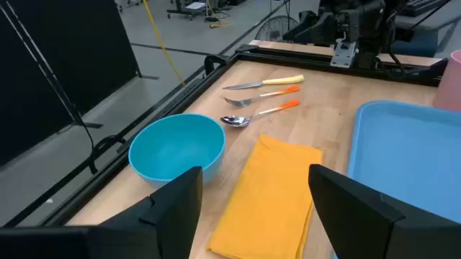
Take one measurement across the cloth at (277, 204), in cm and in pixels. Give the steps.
Real size ≈ 11.7 cm
Edge pixels: (233, 192), (311, 214)
Size in pixels = √((311 − 233)² + (214 − 192)²) = 81 px
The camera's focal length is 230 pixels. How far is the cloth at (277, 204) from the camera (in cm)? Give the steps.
Depth = focal length × real size / size in pixels = 230 × 11.7 / 81 = 33.2 cm
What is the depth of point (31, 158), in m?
1.652
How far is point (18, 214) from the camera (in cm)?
129.8
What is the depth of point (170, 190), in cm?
7.9
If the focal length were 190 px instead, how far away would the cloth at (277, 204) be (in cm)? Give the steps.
Depth = focal length × real size / size in pixels = 190 × 11.7 / 81 = 27.4 cm
